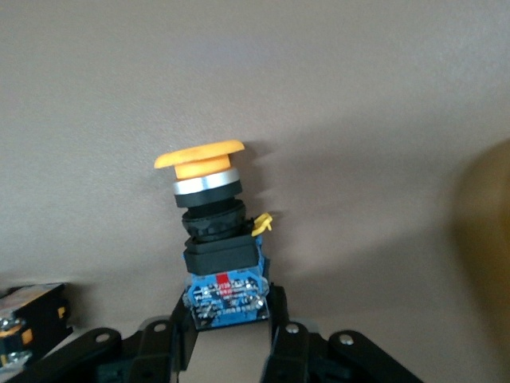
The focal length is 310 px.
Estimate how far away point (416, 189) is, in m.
0.146
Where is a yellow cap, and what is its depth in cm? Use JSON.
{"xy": [199, 161], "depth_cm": 12.9}
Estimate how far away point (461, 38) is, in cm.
13.7
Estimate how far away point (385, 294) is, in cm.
15.4
